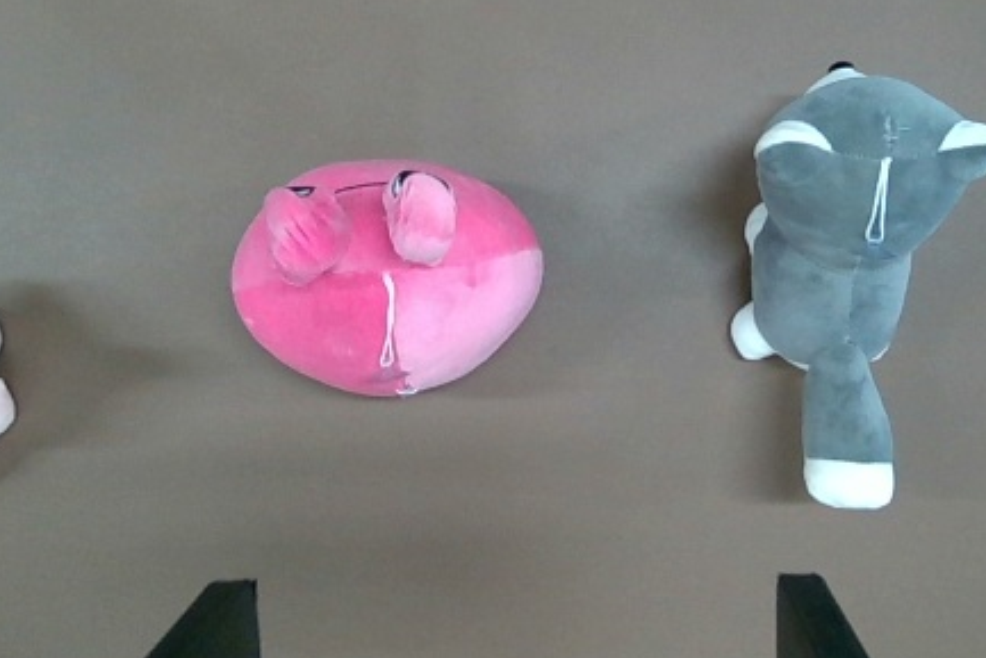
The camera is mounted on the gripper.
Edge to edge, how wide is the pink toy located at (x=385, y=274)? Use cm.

About 18.5 cm across.

